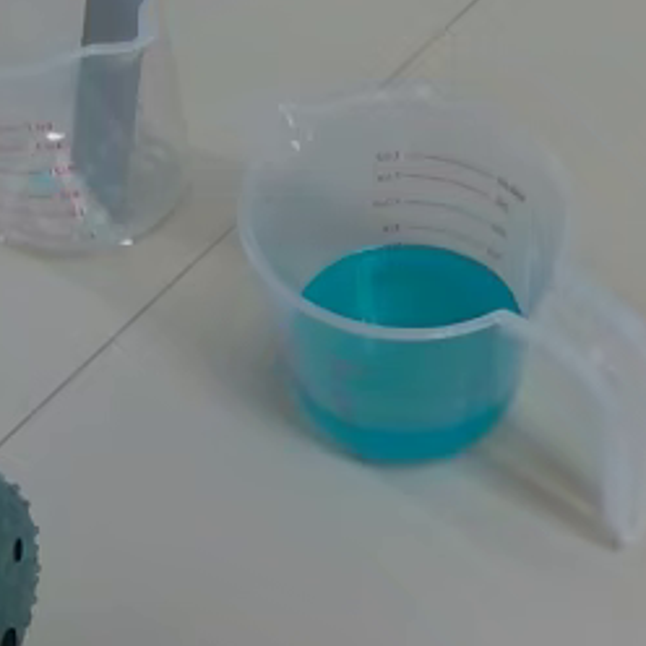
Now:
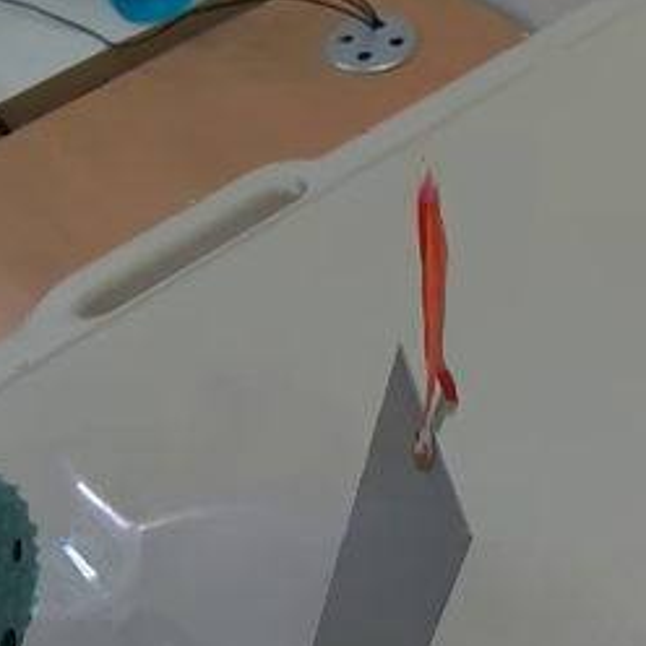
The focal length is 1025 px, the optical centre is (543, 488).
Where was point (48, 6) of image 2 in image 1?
out of view
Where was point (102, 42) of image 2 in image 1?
out of view
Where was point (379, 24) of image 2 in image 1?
out of view
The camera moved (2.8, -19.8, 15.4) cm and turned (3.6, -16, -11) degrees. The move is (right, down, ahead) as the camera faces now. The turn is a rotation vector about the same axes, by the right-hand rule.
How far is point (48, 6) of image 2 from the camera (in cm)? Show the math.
Same point in image 1: out of view, so can't triangulate
Depth: about 84.7 cm
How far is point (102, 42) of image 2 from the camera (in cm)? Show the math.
Same point in image 1: out of view, so can't triangulate
Depth: about 81.6 cm
